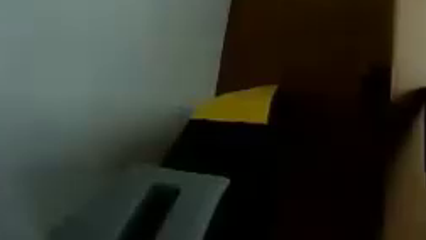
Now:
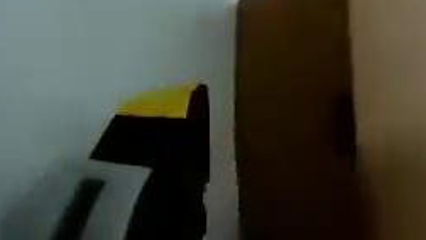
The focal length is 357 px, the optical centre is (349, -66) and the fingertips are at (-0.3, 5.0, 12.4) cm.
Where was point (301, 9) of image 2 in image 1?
out of view
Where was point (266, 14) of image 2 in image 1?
out of view
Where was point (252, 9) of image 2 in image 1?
out of view
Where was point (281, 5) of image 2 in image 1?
out of view
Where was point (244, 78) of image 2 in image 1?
[237, 30]
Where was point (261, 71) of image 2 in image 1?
[263, 24]
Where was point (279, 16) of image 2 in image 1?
out of view
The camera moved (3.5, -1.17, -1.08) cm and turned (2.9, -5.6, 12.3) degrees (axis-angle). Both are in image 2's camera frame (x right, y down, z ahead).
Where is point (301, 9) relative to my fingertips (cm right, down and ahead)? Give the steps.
In image 1: out of view, so can't triangulate
Depth ≈ 17.4 cm
Right of the camera = (x − centre x) × depth ÷ focal length = (301 − 349) × 17.4 ÷ 357 = -2.3 cm
Down from the camera = (y − centre y) × depth ÷ focal length = (9 − (-66)) × 17.4 ÷ 357 = 3.7 cm
Offset = (right, down, depth) − fingertips = (-2.3, 3.7, 17.4) − (-0.3, 5.0, 12.4) = (-2.0, -1.3, 5.0) cm
Between the fingers? no
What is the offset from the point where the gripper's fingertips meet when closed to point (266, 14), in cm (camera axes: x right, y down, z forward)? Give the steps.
In image 1: out of view, so can't triangulate
Depth ≈ 19.3 cm
Right of the camera ≈ -4.7 cm
Down from the camera ≈ 4.5 cm
Offset = (right, down, depth) − fingertips = (-4.7, 4.5, 19.3) − (-0.3, 5.0, 12.4) = (-4.4, -0.5, 6.9) cm
Between the fingers? no
